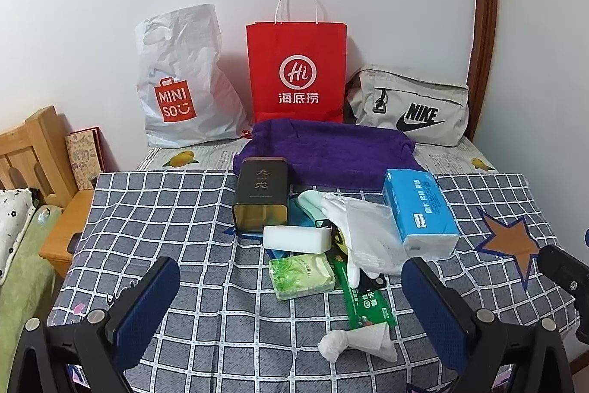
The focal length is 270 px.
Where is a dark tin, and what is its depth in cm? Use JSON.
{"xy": [260, 194], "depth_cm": 37.8}
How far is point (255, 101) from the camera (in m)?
0.631
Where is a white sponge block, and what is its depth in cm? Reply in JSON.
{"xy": [296, 240], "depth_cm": 32.8}
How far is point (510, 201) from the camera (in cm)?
43.9
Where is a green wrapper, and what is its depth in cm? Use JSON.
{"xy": [367, 305], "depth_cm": 29.7}
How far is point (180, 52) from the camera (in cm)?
46.0
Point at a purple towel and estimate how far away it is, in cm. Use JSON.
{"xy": [330, 151], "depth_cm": 58.2}
